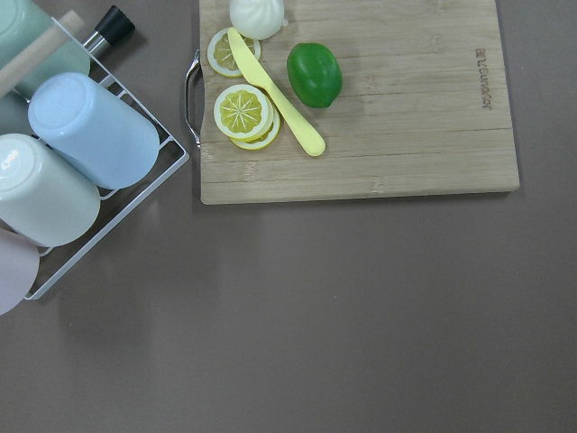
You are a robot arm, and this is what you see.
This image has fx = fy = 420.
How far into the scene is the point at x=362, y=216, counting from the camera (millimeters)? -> 442
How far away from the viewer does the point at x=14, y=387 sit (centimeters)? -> 43.0
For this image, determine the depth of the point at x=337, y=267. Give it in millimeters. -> 435
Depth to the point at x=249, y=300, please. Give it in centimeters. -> 43.4
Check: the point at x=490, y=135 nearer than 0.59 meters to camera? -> Yep.
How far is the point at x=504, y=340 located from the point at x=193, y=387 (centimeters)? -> 31.5
